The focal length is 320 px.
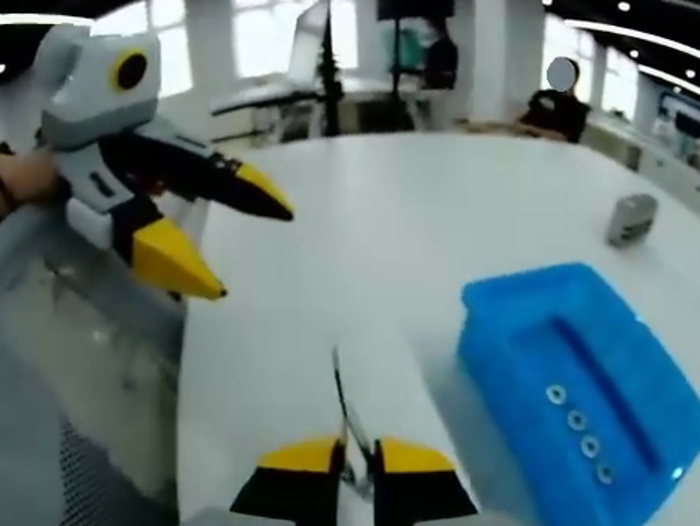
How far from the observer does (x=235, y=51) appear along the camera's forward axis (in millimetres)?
3032

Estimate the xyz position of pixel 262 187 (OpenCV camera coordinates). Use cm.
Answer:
(-5.4, -4.7, 18.9)

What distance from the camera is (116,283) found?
19.2 cm

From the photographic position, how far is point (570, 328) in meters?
0.205

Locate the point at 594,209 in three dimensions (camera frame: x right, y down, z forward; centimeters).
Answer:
(40.1, -9.5, 40.7)

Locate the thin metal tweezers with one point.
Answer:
(349, 415)

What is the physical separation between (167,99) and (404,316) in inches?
168.52

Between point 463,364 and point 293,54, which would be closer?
point 463,364

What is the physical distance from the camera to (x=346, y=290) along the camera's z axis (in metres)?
0.261

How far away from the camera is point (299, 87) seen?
2.300 feet

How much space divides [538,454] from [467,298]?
0.097 m

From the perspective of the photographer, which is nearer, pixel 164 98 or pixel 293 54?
pixel 293 54

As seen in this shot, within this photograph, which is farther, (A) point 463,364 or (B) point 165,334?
(B) point 165,334

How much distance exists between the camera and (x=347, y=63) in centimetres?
343.8

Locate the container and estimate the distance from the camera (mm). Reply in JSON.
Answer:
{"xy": [583, 396], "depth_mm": 160}

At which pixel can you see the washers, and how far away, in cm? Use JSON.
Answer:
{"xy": [576, 424], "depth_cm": 14.3}

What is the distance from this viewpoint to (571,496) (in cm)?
8.7

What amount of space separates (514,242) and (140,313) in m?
0.368

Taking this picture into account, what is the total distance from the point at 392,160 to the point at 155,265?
1.602 ft

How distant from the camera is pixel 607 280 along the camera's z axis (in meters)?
0.263
